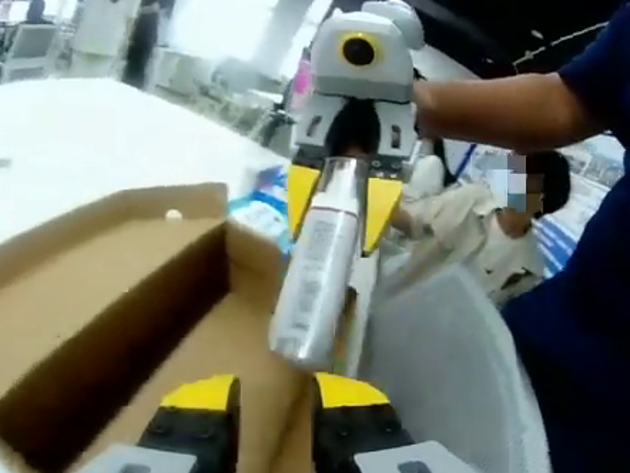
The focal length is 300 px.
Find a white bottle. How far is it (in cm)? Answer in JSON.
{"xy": [314, 289], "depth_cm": 13.4}
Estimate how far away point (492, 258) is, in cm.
71.1
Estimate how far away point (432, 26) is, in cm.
274.1
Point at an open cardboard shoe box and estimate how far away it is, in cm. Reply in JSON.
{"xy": [66, 261], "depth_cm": 24.1}
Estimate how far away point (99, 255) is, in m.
0.247
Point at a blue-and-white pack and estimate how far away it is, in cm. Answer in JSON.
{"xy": [264, 211], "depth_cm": 47.7}
